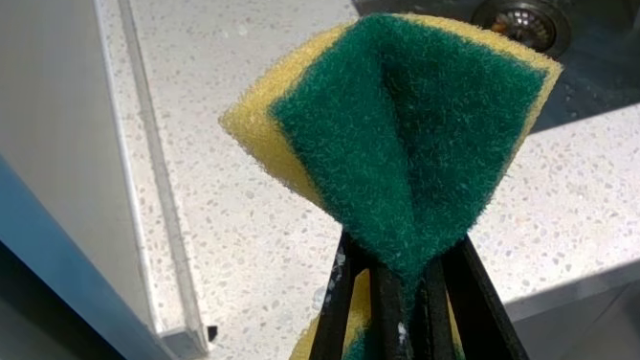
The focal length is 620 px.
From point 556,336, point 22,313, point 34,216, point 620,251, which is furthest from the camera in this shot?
point 556,336

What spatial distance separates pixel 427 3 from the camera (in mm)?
787

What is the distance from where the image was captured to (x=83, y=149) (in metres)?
0.265

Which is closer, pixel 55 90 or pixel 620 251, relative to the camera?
pixel 55 90

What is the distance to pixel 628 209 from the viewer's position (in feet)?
1.169

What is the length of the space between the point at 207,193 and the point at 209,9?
0.157 m

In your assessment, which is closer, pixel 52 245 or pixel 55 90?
pixel 52 245

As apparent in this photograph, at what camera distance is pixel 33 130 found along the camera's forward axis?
0.668ft

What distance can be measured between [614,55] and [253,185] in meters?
0.544

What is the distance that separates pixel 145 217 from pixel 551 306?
0.236 metres

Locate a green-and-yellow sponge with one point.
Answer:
[404,124]

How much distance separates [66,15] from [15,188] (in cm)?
15.5

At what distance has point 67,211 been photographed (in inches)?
8.34

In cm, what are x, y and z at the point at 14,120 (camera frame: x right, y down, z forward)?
(-9.0, -1.7, 19.0)

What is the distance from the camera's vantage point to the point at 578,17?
2.522 ft

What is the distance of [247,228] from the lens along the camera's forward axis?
0.363 metres

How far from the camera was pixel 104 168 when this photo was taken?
0.954ft

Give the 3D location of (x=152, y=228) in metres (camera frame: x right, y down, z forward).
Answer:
(-0.084, 0.025, 0.318)
